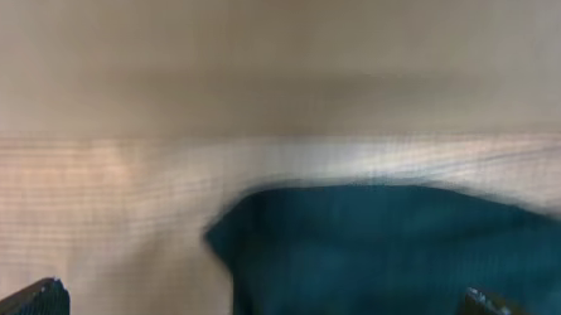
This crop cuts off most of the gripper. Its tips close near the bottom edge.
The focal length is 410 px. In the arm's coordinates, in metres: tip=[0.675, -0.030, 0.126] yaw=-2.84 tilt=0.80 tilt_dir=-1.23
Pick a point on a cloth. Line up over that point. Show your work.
Cloth: at (354, 261)
Going straight down, the gripper lands at: (272, 302)
Error right in the picture ≈ 0.043 m
Error up in the picture ≈ 0.021 m
Picture right, in the arm's axes = (cos(yaw), sin(yaw)) = (cos(-2.84), sin(-2.84)) = (-0.955, -0.297)
Picture up, in the arm's axes = (-sin(yaw), cos(yaw)) = (0.297, -0.955)
Move = error right × picture right + error up × picture up = 0.043 × (-0.955, -0.297) + 0.021 × (0.297, -0.955) = (-0.035, -0.033) m
New position = tip + move = (0.675, -0.030) + (-0.035, -0.033) = (0.640, -0.063) m
Distance to move = √((-0.035)² + (-0.033)²) = 0.048 m
Lined up already (within 0.02 m)? 0.048 ≥ 0.02, so no
